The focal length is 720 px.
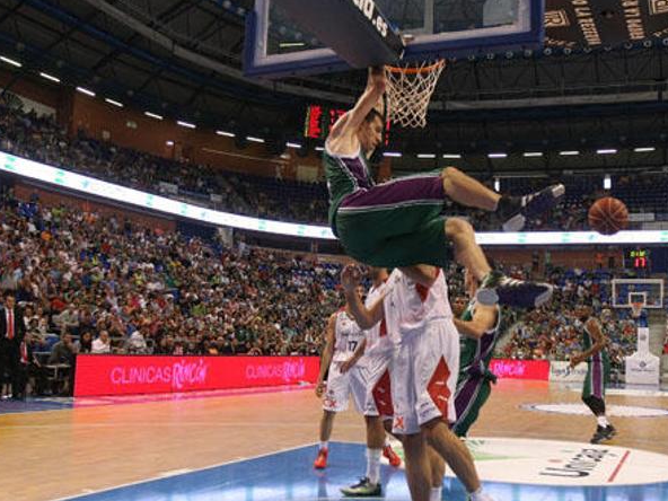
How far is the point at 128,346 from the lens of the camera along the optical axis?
19045 mm

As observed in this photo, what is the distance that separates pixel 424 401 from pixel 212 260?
2937cm

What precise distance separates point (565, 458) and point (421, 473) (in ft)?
16.5

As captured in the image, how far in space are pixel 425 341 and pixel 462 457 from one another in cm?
72

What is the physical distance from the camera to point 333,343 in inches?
332

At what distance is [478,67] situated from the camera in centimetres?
3588

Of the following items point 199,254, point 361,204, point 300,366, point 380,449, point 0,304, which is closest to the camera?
point 361,204

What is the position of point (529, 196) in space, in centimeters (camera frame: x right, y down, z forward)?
(112, -31, 408)

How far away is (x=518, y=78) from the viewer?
3648cm

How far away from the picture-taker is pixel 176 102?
1484 inches

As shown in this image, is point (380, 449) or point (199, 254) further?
point (199, 254)

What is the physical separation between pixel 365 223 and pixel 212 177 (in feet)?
119

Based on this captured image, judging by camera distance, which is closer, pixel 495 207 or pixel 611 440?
pixel 495 207

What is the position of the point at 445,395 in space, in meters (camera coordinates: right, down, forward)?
(0.67, 0.87, 4.30)

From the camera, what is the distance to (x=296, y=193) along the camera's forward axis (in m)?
42.8

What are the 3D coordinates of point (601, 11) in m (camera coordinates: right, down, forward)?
(2.84, -2.53, 7.49)

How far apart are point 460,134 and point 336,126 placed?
39127 millimetres

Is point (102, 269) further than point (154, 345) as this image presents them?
Yes

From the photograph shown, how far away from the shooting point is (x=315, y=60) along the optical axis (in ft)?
19.7

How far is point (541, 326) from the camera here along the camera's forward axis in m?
33.4

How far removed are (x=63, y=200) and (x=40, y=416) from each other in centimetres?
2179

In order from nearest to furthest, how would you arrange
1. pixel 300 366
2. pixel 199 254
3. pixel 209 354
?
1. pixel 209 354
2. pixel 300 366
3. pixel 199 254

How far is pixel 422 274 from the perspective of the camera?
4449mm
